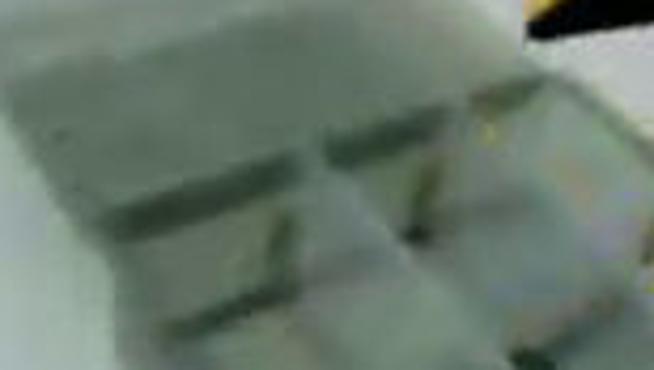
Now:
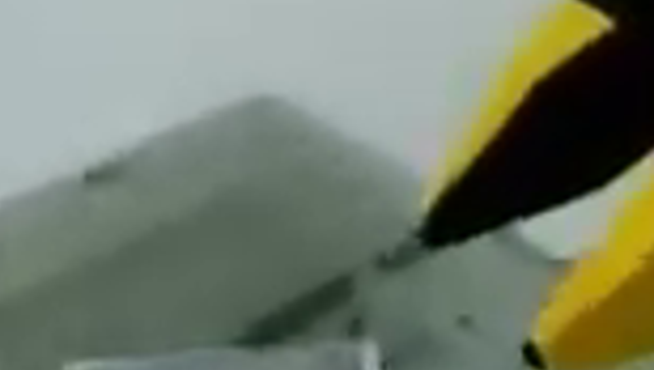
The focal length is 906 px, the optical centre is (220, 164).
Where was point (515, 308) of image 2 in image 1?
[593, 183]
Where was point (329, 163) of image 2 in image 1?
[408, 1]
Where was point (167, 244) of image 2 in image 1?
[232, 46]
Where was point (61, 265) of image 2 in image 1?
[116, 46]
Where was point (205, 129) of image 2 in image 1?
out of view
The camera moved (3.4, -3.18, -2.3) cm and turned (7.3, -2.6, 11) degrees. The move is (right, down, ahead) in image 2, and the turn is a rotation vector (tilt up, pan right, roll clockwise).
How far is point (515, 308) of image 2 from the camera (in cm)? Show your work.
Same point in image 1: (593, 183)
Lens distortion: too large to triangulate
Estimated depth ≈ 26.3 cm
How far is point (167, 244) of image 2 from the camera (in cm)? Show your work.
Same point in image 1: (232, 46)
Lens distortion: small
With the camera's turn undone = (232, 46) rotated by (-7.3, 2.6, -11) degrees = (261, 157)
Shift in x = 261 - 167 = 94 px
Pixels from centre = 261 - 220 = 41 px
Depth = (focal length · move right - pixels from centre · move ahead) / shift = (906 · 3.4 - 41 · (-2.3)) / 94 = (3080.4 - (-94.3)) / 94 = 3174.7 / 94 = 33.8 cm
